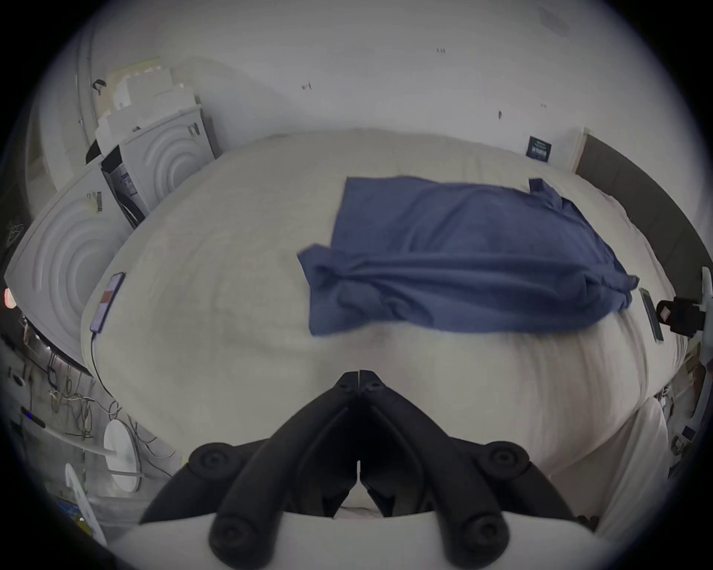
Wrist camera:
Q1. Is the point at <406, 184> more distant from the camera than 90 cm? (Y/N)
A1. N

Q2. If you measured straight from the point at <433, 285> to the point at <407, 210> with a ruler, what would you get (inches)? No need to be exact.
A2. 6 in

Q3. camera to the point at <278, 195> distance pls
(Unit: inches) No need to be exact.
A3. Somewhere near 16 in.

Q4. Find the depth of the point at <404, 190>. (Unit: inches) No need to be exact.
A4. I'd say 15 in.

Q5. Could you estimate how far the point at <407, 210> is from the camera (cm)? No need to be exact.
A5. It's about 33 cm away.

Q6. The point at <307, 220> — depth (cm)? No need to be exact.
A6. Its depth is about 33 cm.

